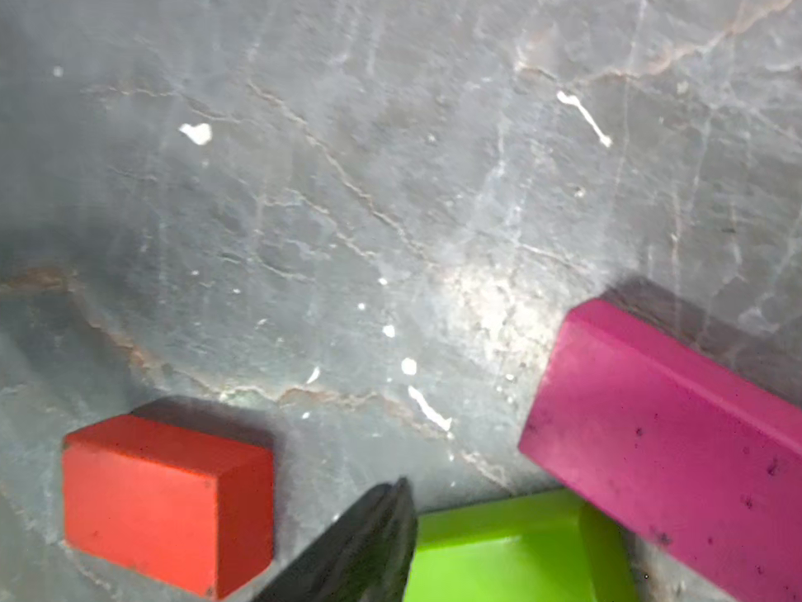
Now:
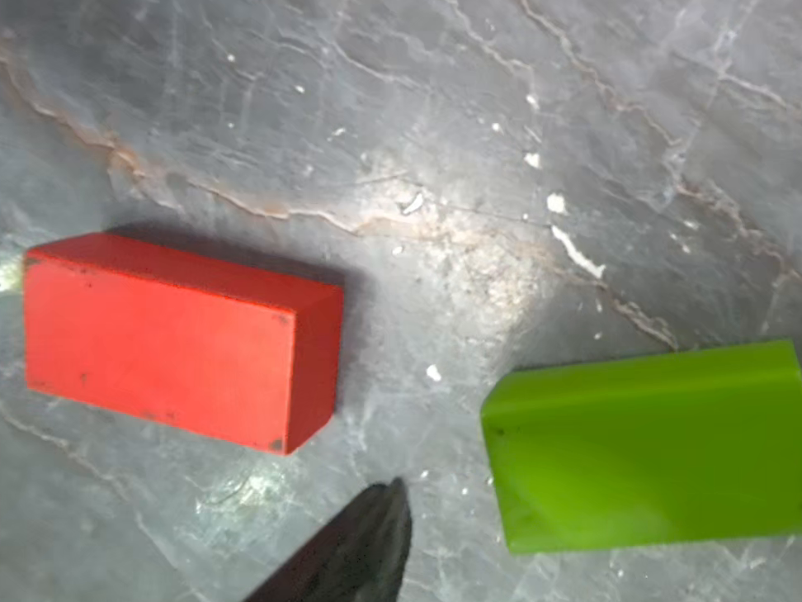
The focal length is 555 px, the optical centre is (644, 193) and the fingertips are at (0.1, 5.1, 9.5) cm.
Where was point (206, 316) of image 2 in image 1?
[162, 484]
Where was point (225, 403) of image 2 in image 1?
[177, 556]
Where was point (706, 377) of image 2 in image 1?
[510, 527]
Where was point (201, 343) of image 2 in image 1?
[161, 506]
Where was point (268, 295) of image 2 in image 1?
[203, 463]
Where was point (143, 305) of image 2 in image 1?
[126, 477]
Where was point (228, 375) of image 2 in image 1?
[177, 532]
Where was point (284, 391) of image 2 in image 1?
[212, 544]
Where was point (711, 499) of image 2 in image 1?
out of view
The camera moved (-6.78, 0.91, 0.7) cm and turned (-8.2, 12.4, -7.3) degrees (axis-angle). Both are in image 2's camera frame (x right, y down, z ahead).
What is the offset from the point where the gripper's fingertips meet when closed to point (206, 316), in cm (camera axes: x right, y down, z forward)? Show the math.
In image 1: (162, 484)
Lens distortion: small
Without the rotation = (162, 484) rotated by (8.2, -12.4, 7.3) degrees = (-96, 368)
Disparity in x = -96 - 206 = -302 px
Pixels from centre = -96 - 644 = -740 px
Depth = (focal length * move right - pixels from centre * move ahead) / disparity = (555 * (-6.78) - (-740) * 0.7) / (-302) = (-3762.9 - (-518)) / (-302) = -3244.9 / (-302) = 10.7 cm
Right of the camera ≈ -8.5 cm
Down from the camera ≈ 2.2 cm
From the fingertips = (right, down, depth) - fingertips = (-8.5, 2.2, 10.7) - (0.1, 5.1, 9.5) = (-8.6, -2.9, 1.2) cm
Between the fingers? no
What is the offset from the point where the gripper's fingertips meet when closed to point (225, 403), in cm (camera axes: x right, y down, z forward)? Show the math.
In image 1: (177, 556)
Lens distortion: small
Without the rotation = (177, 556) rotated by (8.2, -12.4, 7.3) degrees = (-71, 447)
Disparity in x = -71 - 225 = -296 px
Pixels from centre = -71 - 644 = -715 px
Depth = (focal length * move right - pixels from centre * move ahead) / disparity = (555 * (-6.78) - (-715) * 0.7) / (-296) = (-3762.9 - (-500.5)) / (-296) = -3262.4 / (-296) = 11.0 cm
Right of the camera ≈ -8.3 cm
Down from the camera ≈ 3.9 cm
From the fingertips = (right, down, depth) - fingertips = (-8.3, 3.9, 11.0) - (0.1, 5.1, 9.5) = (-8.4, -1.2, 1.5) cm
Between the fingers? no
